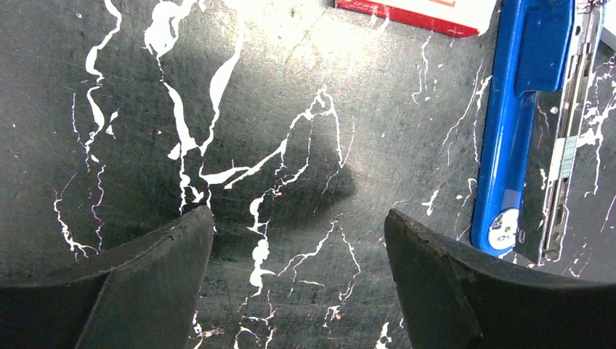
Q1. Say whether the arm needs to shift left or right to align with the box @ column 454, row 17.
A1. right

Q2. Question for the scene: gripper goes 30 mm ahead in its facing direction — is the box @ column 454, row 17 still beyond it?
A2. yes

